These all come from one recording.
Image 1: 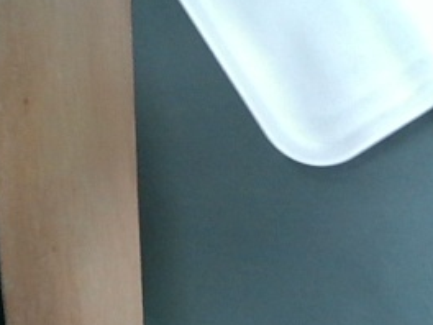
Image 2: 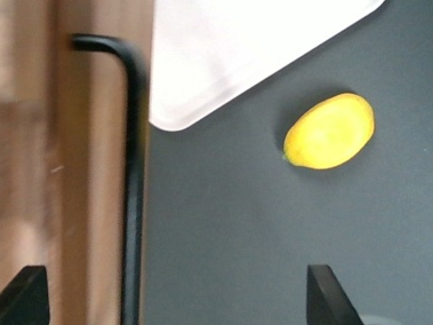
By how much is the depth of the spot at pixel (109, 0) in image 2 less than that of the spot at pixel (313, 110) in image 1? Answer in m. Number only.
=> 0.148
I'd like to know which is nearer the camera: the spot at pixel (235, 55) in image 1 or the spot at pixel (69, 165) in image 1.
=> spot at pixel (69, 165) in image 1
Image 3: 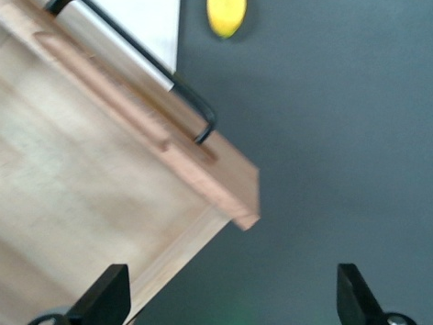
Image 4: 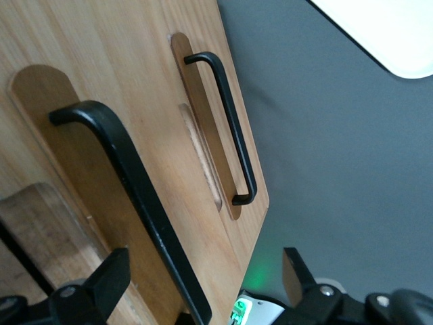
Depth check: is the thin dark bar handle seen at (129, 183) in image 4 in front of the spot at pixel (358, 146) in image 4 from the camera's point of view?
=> Yep
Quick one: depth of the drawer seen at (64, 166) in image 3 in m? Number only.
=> 0.381
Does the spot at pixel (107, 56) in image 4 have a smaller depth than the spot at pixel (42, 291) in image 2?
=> Nope
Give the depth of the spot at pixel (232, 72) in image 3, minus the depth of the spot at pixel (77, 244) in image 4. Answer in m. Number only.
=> 0.410
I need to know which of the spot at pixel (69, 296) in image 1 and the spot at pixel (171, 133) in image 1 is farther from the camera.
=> spot at pixel (171, 133) in image 1
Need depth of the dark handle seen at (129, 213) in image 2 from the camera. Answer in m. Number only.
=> 0.173
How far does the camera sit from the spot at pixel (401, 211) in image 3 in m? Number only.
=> 0.589
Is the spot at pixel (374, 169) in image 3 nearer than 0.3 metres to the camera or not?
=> Nope
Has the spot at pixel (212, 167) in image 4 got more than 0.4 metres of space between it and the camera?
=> Nope
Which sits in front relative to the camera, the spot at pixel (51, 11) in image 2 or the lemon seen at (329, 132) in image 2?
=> spot at pixel (51, 11) in image 2
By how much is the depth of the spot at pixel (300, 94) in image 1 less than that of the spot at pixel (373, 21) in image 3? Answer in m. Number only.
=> 0.161
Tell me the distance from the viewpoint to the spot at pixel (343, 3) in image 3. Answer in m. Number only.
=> 0.502
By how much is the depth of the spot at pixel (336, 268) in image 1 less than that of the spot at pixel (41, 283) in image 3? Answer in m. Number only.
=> 0.066
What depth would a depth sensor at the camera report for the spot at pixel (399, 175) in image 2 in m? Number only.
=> 0.419
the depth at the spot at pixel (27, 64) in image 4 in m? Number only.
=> 0.122
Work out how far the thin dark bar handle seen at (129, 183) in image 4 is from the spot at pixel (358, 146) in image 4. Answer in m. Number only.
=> 0.325
